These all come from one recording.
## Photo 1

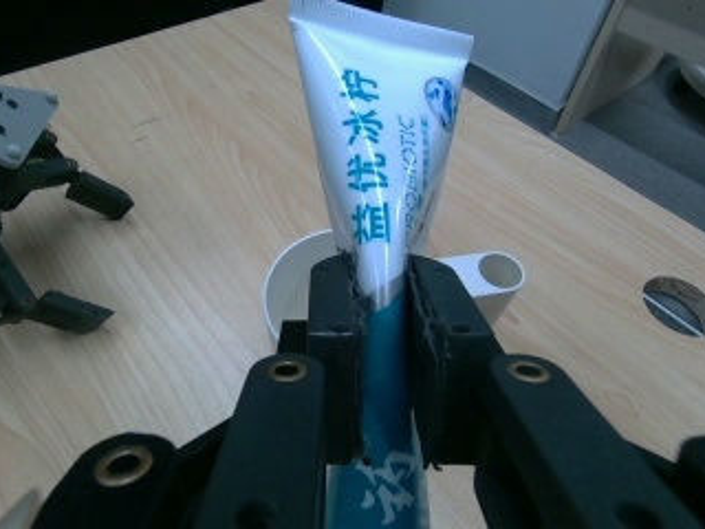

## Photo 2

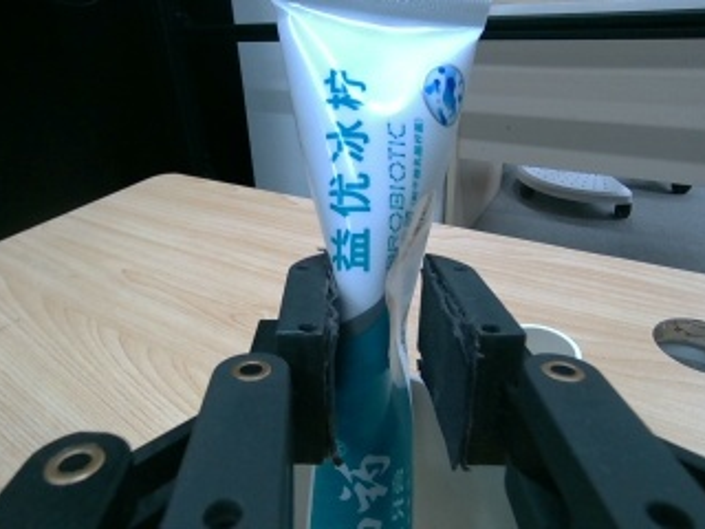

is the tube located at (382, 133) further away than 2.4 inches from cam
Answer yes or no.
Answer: yes
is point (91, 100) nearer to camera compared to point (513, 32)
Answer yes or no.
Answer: no
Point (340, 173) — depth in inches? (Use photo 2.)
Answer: 3.5
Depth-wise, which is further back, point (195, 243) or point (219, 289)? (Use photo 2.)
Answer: point (195, 243)
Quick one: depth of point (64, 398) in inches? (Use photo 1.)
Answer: 10.2
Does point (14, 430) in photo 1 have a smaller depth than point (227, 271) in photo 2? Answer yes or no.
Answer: yes
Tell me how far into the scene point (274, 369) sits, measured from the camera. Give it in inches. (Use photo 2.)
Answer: 2.8
